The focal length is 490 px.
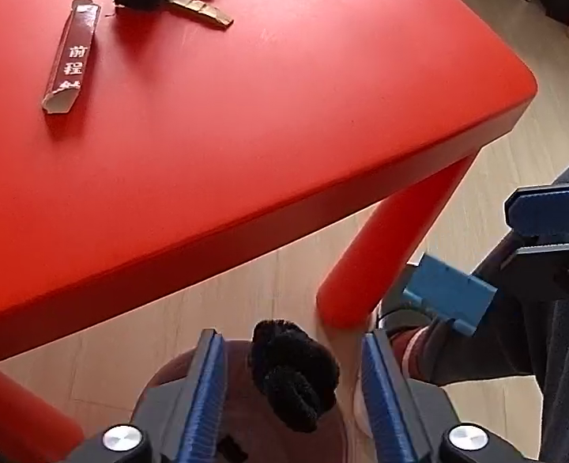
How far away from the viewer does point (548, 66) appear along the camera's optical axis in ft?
4.359

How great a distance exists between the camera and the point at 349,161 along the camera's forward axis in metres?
0.252

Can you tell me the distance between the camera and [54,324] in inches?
7.80

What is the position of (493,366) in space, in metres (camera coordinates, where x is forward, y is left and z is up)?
(0.405, -0.191, -0.124)

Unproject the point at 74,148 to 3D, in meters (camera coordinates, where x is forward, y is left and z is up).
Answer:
(0.220, 0.103, 0.040)

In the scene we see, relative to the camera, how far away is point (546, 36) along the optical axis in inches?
56.55

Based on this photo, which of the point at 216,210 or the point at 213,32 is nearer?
the point at 216,210

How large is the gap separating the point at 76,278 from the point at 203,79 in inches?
5.29

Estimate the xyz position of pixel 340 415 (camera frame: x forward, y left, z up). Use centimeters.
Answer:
(44.2, -5.3, -17.7)

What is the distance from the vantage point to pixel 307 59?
0.290 meters

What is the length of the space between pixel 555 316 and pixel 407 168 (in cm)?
14.9

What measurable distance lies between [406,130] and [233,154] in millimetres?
106

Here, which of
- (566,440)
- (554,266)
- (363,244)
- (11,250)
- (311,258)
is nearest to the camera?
(554,266)

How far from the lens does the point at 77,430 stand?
53.3 cm

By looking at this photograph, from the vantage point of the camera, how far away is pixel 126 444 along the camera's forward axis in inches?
2.97

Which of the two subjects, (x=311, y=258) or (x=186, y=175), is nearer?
(x=186, y=175)

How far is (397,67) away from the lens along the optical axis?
30.6cm

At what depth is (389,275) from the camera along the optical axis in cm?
59.7

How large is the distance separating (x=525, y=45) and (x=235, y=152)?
1.479m

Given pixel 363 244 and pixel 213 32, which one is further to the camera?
pixel 363 244

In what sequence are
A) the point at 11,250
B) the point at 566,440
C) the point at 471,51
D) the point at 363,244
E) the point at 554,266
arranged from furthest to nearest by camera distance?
the point at 363,244, the point at 471,51, the point at 566,440, the point at 11,250, the point at 554,266

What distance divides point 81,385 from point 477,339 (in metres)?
0.497

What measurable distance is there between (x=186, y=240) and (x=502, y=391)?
0.712 meters
